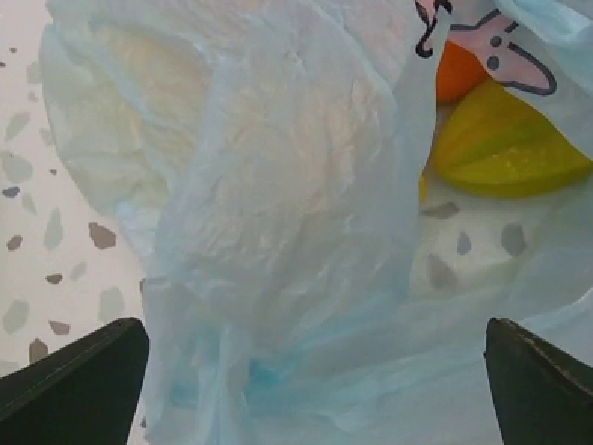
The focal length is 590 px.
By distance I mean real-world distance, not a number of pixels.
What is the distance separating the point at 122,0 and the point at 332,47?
9.5cm

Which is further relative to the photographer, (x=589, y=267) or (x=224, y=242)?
(x=589, y=267)

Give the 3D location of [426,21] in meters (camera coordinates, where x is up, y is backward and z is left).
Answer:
(0.057, -0.165, -0.037)

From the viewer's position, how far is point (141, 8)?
21.4 centimetres

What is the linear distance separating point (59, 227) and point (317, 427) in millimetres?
192

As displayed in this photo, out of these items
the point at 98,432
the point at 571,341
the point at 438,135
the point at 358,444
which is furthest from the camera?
the point at 438,135

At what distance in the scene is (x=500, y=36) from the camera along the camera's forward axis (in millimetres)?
199

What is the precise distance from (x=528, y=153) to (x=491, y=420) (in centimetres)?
12.3

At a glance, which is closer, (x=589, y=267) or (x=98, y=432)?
(x=98, y=432)

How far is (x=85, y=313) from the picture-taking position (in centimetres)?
33.0

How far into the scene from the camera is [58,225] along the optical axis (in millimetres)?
347

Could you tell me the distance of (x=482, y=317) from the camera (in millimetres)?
277

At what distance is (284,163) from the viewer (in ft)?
0.548

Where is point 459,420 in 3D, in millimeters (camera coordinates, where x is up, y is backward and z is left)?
(-90, -260, -74)

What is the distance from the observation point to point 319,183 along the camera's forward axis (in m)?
0.165

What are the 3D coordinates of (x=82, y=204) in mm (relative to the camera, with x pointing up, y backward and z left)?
(10, -346, 122)

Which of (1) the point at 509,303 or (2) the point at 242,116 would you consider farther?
(1) the point at 509,303

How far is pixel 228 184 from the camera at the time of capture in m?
0.170

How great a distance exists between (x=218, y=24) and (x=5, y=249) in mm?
229

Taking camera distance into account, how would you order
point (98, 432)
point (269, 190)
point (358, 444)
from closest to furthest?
point (98, 432)
point (269, 190)
point (358, 444)

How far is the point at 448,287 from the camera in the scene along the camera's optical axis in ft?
0.934

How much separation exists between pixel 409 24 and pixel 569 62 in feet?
0.183

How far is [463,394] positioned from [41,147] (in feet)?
0.911
